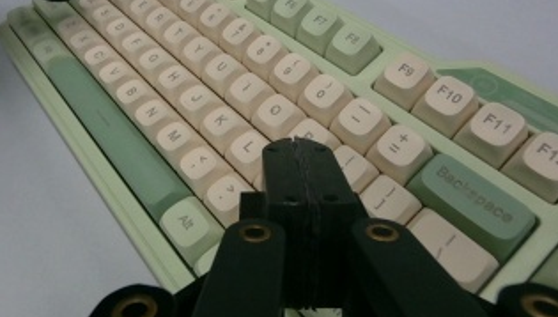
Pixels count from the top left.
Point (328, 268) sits 8 cm from the camera.
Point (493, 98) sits 15 cm from the camera.
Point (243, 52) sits 18 cm from the camera.
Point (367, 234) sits 7 cm from the camera.
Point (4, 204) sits 19 cm from the camera.
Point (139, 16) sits 21 cm from the camera.
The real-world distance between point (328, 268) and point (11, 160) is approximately 20 cm.
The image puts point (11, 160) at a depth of 21 cm.
